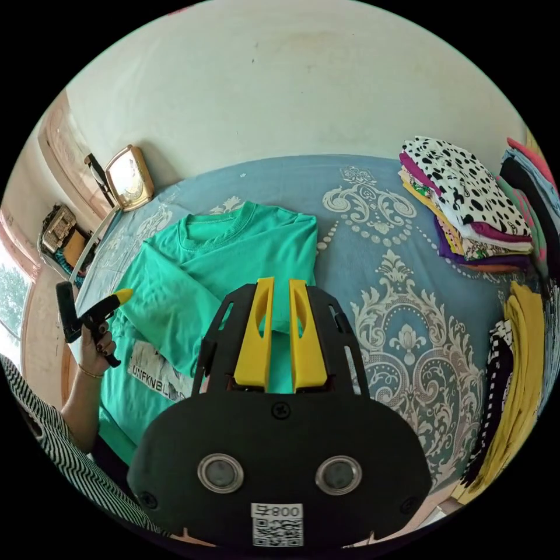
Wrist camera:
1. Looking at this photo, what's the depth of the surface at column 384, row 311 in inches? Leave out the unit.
10.9
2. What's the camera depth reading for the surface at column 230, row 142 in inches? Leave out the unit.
24.8
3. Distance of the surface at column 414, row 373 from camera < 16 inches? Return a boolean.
True
